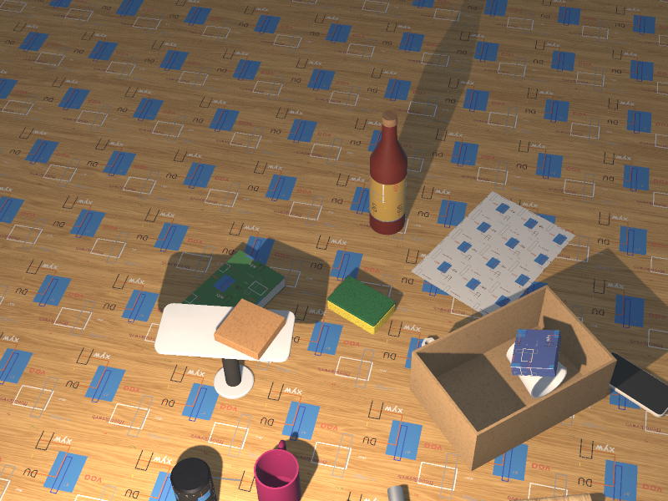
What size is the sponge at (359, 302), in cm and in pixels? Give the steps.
Physical span ≈ 12.0 cm
Edge pixels: (336, 289), (387, 319)
Span in the image = sqrt((387 - 336)^2 + (319 - 289)^2) = 59 px
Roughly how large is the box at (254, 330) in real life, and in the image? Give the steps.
Physical span ≈ 9.5 cm
Edge pixels: (226, 318), (273, 339)
Span in the image = sqrt((273 - 226)^2 + (339 - 318)^2) = 51 px
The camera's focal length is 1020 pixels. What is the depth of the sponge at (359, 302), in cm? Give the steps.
Depth = focal length * physical span / span in the image = 1020 * 12.0 / 59 = 207.5 cm
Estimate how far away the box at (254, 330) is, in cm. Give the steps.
Depth = focal length * physical span / span in the image = 1020 * 9.5 / 51 = 190.0 cm
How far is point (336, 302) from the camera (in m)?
2.00
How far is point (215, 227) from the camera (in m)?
2.19
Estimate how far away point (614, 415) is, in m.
1.86
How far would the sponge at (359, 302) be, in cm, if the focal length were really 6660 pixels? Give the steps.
Depth = focal length * physical span / span in the image = 6660 * 12.0 / 59 = 1354.6 cm
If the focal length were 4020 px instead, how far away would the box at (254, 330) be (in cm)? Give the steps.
Depth = focal length * physical span / span in the image = 4020 * 9.5 / 51 = 748.8 cm
